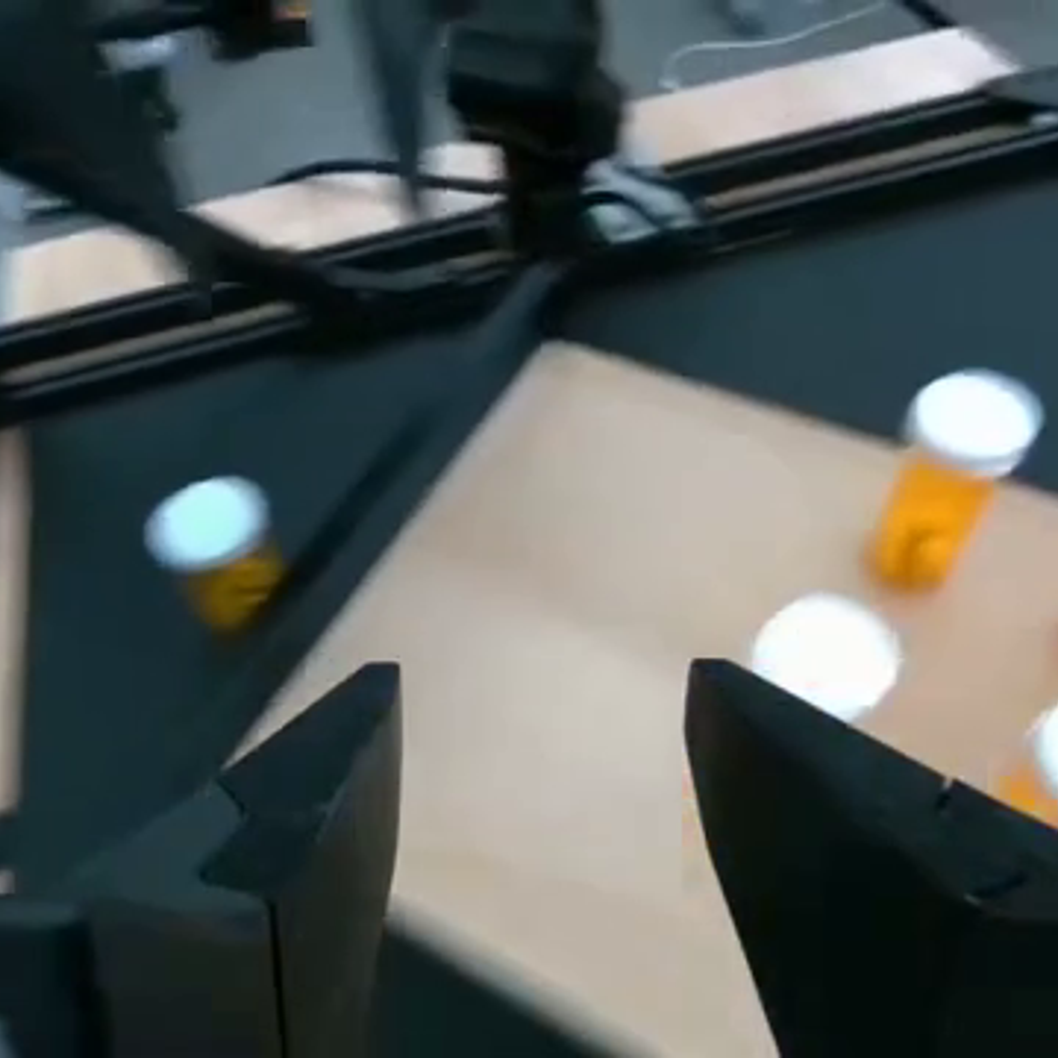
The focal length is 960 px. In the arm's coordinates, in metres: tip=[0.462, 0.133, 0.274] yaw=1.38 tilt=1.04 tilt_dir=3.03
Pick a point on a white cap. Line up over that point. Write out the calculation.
White cap: at (830, 656)
Where the gripper would land: (578, 986)
Error right in the picture ~ 0.056 m
Error up in the picture ~ 0.047 m
Picture right, in the arm's axes = (cos(yaw), sin(yaw)) = (cos(1.38), sin(1.38)) = (0.190, 0.982)
Picture up, in the arm's axes = (-sin(yaw), cos(yaw)) = (-0.982, 0.190)
Move = error right * picture right + error up * picture up = 0.056 * (0.190, 0.982) + 0.047 * (-0.982, 0.190) = (-0.036, 0.064) m
Goal = tip + move = (0.462, 0.133) + (-0.036, 0.064) = (0.426, 0.197) m
Distance to move = sqrt((-0.036)**2 + 0.064**2) = 0.073 m
Lined up before the move (within 0.02 m)? 0.073 >= 0.02, so no
